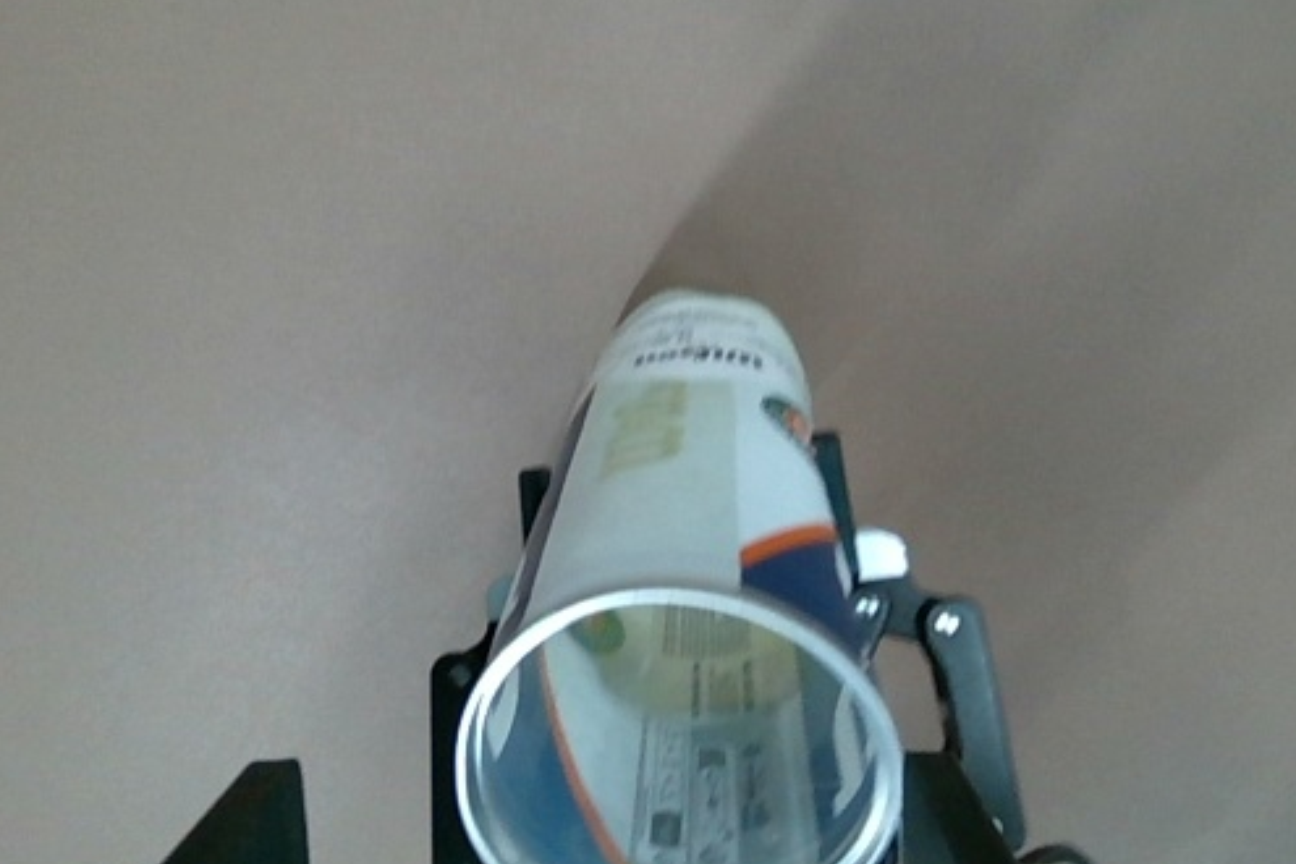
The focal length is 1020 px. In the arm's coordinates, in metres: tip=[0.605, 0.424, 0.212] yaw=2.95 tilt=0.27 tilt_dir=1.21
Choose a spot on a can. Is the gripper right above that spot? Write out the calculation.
Can: at (684, 666)
Going straight down, the gripper lands at: (663, 350)
Error right in the picture ≈ 0.011 m
Error up in the picture ≈ -0.036 m
Picture right, in the arm's axes = (cos(yaw), sin(yaw)) = (cos(2.95), sin(2.95)) = (-0.982, 0.190)
Picture up, in the arm's axes = (-sin(yaw), cos(yaw)) = (-0.190, -0.982)
Move = error right * picture right + error up * picture up = 0.011 * (-0.982, 0.190) + (-0.036) * (-0.190, -0.982) = (-0.004, 0.037) m
Goal = tip + move = (0.605, 0.424) + (-0.004, 0.037) = (0.601, 0.461) m
Distance to move = sqrt((-0.004)^2 + 0.037^2) = 0.037 m
Lined up (within 0.02 m)? 0.037 >= 0.02, so no
